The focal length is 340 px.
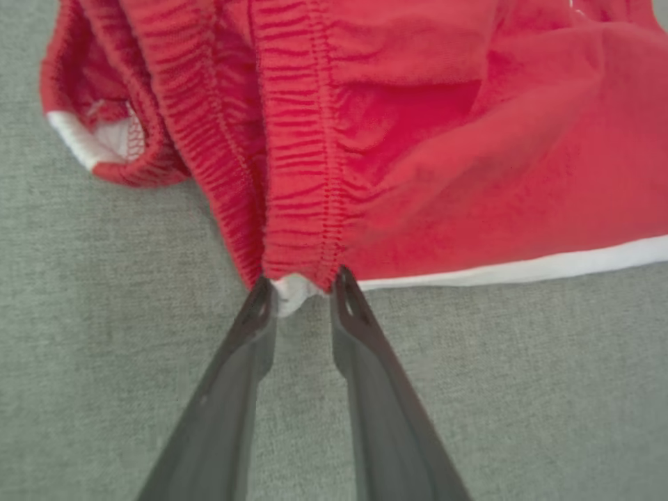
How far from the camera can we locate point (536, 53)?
0.405ft

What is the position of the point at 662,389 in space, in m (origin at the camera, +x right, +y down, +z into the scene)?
(0.139, 0.059, 0.152)

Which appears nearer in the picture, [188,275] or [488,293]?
[188,275]

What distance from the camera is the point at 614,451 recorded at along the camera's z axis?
14.0 centimetres

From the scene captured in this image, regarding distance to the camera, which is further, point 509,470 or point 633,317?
point 633,317

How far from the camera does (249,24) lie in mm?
73

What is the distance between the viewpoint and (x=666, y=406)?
0.15m

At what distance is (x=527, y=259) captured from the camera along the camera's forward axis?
12.3 cm

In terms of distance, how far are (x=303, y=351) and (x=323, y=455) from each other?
0.104ft

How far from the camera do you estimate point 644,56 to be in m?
0.14

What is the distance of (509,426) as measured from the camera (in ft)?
0.41

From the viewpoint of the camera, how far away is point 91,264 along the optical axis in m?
0.09

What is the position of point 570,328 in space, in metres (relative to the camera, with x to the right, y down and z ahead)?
(0.091, 0.030, 0.139)

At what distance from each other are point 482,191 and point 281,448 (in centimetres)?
10.2

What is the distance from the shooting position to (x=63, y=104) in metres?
0.08

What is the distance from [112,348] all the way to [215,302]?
31 millimetres

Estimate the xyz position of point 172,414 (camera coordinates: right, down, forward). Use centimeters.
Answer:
(-4.6, 4.7, 9.2)

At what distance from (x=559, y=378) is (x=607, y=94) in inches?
4.33

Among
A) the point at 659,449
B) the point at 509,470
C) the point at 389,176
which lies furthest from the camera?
the point at 659,449

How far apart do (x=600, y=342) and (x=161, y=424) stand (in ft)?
0.54

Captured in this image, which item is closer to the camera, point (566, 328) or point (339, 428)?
point (339, 428)

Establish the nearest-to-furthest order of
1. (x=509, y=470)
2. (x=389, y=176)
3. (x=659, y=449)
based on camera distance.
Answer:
(x=389, y=176) < (x=509, y=470) < (x=659, y=449)

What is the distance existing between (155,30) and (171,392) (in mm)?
92
